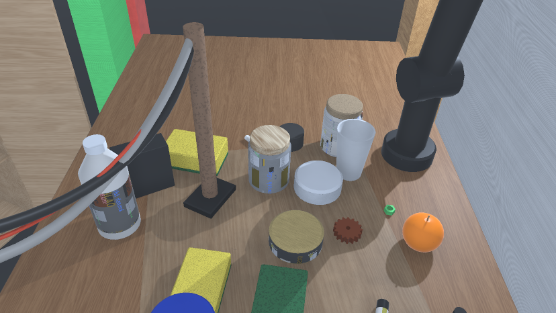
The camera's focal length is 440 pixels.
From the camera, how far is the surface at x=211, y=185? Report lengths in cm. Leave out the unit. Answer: 72.9
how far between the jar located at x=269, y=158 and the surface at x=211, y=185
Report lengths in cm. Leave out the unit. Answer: 10.7
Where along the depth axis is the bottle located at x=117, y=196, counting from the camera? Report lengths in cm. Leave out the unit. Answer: 64.3
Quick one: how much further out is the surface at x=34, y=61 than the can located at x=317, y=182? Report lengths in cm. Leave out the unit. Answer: 46.9
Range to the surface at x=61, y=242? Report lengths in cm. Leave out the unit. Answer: 68.8
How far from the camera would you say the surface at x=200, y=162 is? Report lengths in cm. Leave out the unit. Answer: 69.8
